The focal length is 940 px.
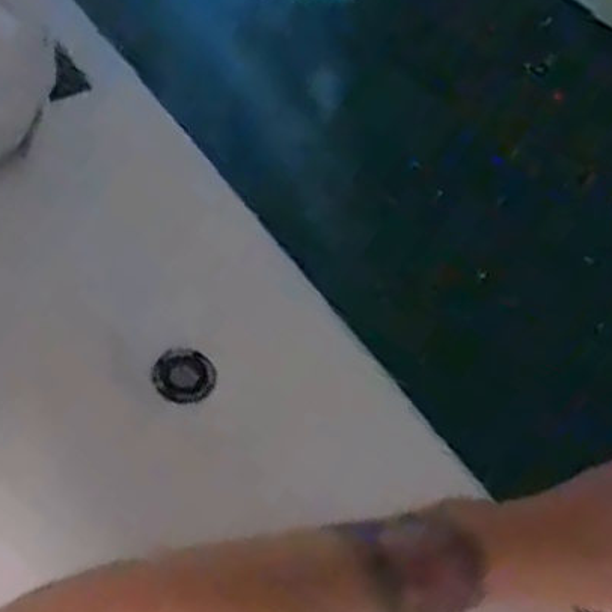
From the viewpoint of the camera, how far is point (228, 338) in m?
0.714

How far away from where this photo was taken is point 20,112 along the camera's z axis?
0.714 m

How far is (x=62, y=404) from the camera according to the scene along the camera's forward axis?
25.48 inches

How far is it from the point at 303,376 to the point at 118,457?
0.508 feet

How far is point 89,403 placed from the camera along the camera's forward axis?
2.169 feet

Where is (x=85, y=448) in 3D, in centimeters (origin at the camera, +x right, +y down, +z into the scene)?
(-15.9, 10.2, 66.3)

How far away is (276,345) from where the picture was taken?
72.5cm

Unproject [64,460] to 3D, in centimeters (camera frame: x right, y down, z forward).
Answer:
(-17.3, 11.0, 65.3)

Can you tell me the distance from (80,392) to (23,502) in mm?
89

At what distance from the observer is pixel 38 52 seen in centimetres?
72.2

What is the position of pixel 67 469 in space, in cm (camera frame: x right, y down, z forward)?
(-17.1, 11.7, 65.5)

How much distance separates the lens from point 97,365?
662 mm

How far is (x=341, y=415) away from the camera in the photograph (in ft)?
2.406

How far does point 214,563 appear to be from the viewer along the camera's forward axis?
32.6 cm
